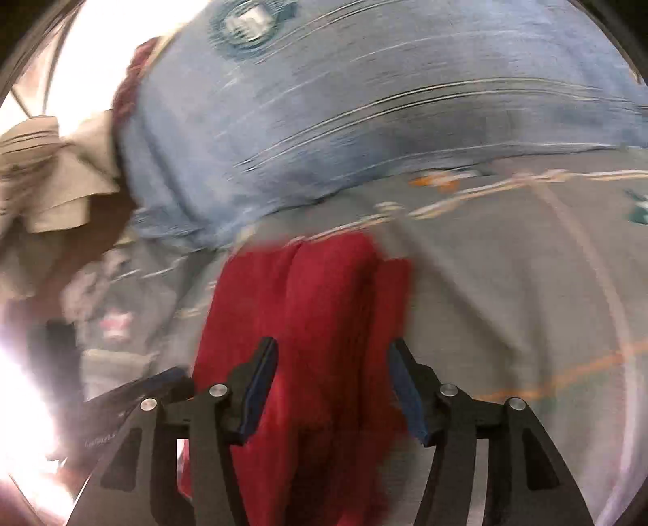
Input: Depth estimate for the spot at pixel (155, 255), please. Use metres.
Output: 0.461
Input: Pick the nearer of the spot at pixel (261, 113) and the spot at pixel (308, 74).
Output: spot at pixel (308, 74)
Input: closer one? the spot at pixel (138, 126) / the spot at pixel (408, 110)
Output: spot at pixel (408, 110)
